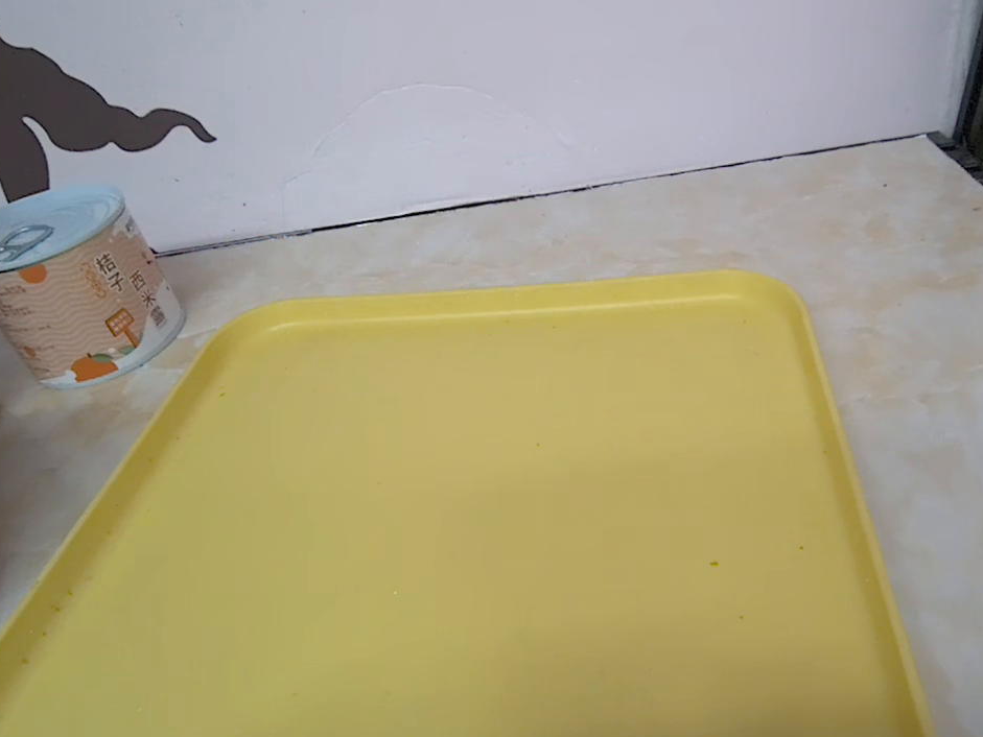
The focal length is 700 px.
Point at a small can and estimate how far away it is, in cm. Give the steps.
Pixel: (55, 261)
Edges: (19, 199), (114, 375)
Span in pixels = sqrt((114 - 19)**2 + (375 - 199)**2) = 200 px
True span ~ 9.1 cm
Depth = focal length * true span / span in pixels = 700 * 9.1 / 200 = 31.9 cm
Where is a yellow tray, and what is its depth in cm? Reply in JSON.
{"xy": [467, 584], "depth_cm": 22.7}
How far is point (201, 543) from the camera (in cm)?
25.2
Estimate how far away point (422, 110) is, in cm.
43.9
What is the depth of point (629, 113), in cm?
44.8
